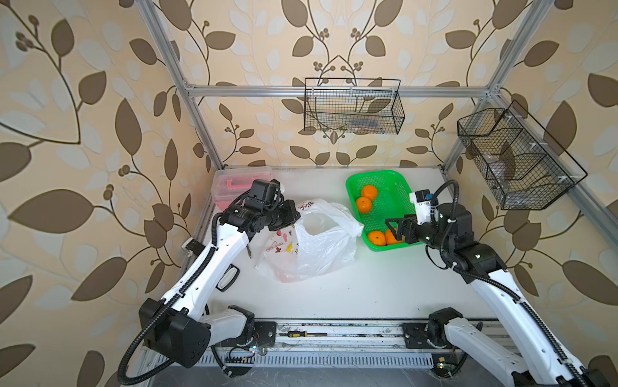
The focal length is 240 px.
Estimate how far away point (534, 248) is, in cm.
75.9
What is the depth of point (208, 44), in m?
0.835
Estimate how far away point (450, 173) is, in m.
1.249
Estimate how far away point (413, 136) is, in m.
1.126
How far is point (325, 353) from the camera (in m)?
0.717
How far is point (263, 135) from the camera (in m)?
1.126
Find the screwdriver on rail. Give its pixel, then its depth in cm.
(293, 334), 74.4 cm
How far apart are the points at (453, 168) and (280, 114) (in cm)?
91.1
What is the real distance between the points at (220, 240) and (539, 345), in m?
0.604
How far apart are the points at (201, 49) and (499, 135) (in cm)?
111.9
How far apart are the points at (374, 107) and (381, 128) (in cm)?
14.5
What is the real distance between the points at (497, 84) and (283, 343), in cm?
118.9
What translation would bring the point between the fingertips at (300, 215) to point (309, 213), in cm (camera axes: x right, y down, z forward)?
3.1, -0.8, -1.2
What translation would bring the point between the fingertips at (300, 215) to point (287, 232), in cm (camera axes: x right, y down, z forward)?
-4.9, 6.5, 6.4
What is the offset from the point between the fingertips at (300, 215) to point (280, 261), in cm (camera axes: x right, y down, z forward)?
-7.0, 16.2, 4.3
